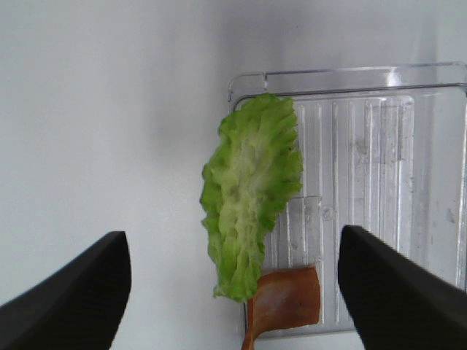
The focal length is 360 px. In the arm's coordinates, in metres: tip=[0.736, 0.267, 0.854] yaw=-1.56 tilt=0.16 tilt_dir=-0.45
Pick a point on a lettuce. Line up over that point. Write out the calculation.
Lettuce: at (252, 173)
Spot straight below the gripper: (223, 211)
Error right in the image: about 0.019 m
Error up in the image: about 0.006 m
Image right, in the arm's axes = (cos(yaw), sin(yaw)) = (cos(-1.56), sin(-1.56)) = (0.011, -1.000)
Image up, in the arm's axes = (-sin(yaw), cos(yaw)) = (1.000, 0.011)
Move = error right * image right + error up * image up = 0.019 * (0.011, -1.000) + 0.006 * (1.000, 0.011) = (0.006, -0.019) m
New position = tip + move = (0.736, 0.267) + (0.006, -0.019) = (0.742, 0.248) m
Distance to move = sqrt(0.006^2 + (-0.019)^2) = 0.01992 m
Lined up to begin with (within 0.02 m)? 0.01992 < 0.02, so yes
